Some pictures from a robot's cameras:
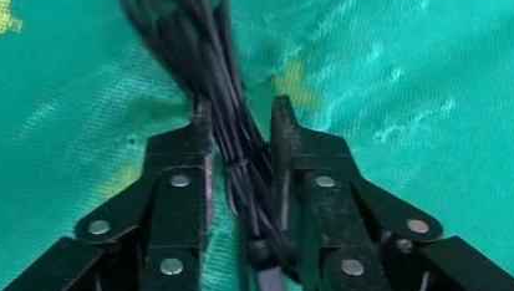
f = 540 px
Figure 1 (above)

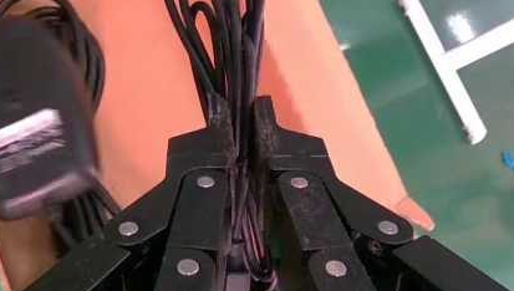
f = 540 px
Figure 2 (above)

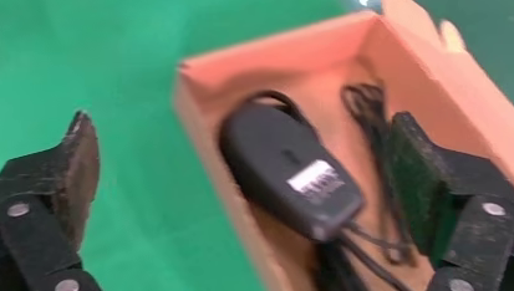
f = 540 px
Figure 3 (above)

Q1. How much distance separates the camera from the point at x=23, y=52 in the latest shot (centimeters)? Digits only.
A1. 40.3

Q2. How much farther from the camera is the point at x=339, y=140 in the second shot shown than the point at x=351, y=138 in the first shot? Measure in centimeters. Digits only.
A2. 17.8

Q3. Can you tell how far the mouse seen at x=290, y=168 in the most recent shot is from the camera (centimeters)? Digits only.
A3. 34.1

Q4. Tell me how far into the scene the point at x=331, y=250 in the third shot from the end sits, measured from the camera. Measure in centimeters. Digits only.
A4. 9.3

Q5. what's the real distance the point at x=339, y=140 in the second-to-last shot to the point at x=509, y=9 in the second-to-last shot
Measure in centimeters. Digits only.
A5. 194.4

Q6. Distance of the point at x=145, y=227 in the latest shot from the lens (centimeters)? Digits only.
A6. 35.5

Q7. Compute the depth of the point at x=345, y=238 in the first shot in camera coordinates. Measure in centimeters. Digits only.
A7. 9.6

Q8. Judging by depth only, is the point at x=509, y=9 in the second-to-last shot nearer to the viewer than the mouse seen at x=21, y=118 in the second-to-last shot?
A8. No.

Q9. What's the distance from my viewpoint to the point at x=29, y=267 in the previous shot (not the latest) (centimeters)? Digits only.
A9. 27.1

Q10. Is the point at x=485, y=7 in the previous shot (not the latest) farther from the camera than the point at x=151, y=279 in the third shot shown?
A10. Yes.

